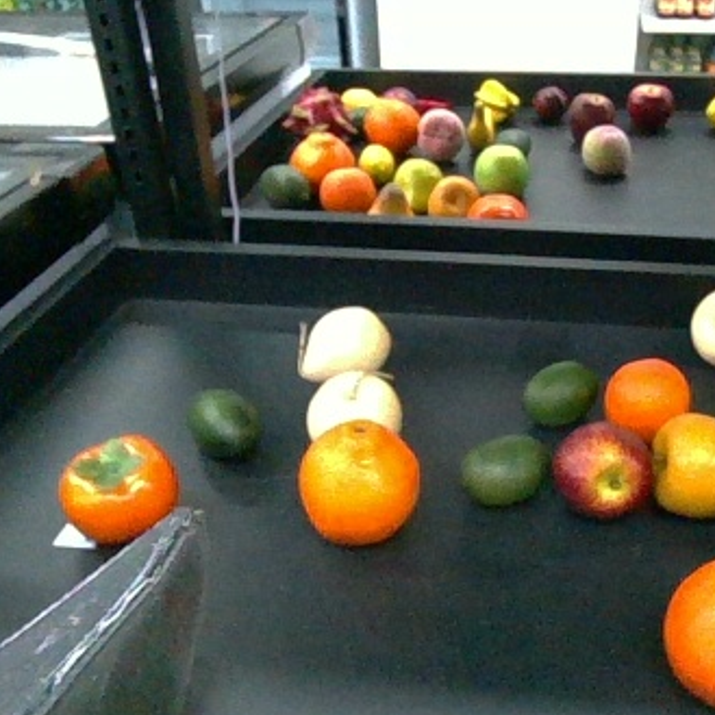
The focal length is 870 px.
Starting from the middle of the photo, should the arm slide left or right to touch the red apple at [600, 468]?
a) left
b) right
b
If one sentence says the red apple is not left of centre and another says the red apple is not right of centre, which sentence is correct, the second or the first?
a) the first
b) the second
a
